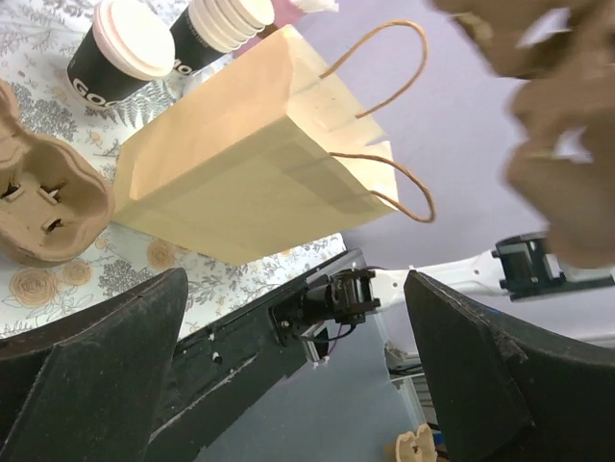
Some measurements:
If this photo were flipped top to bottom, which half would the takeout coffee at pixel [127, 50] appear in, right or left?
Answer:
Left
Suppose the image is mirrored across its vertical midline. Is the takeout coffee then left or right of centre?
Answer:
Right
